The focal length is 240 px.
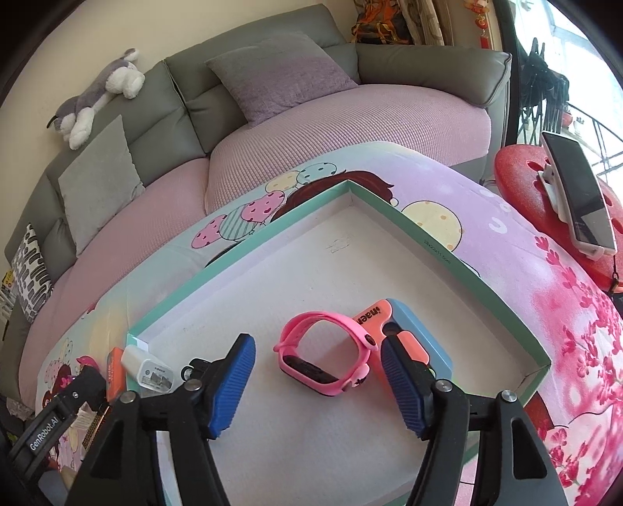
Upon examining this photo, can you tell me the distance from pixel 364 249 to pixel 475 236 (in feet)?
0.34

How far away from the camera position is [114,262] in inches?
15.98

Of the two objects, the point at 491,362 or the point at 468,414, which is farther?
the point at 491,362

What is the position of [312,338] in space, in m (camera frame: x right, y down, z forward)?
(-0.003, 0.047, 0.173)

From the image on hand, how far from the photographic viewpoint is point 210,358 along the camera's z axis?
18.8cm

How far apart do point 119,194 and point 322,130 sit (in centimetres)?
70.7

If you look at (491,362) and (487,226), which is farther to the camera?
(487,226)

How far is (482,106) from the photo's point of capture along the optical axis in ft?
1.44

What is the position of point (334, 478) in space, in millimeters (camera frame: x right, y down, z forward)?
(12, 130, 112)

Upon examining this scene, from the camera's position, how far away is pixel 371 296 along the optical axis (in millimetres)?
179

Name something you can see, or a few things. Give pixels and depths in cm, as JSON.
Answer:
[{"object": "teal box", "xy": [433, 245], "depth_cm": 15.9}, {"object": "pink watch", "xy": [325, 356], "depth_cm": 16.2}]

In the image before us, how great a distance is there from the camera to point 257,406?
0.15 metres

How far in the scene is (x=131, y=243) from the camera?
1.395 ft

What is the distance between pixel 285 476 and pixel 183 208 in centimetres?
50.8

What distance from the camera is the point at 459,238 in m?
0.18

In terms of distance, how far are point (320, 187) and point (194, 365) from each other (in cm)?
23.9

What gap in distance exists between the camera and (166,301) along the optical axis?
0.681 ft
